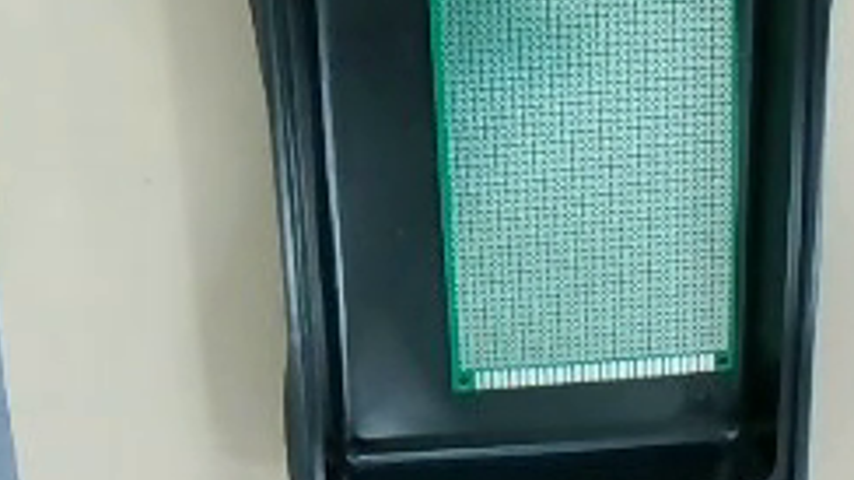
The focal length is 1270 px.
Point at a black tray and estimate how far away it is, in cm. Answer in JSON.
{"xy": [288, 169], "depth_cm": 29.3}
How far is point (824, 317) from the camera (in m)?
0.349
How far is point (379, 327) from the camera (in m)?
0.339
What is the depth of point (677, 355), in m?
0.346
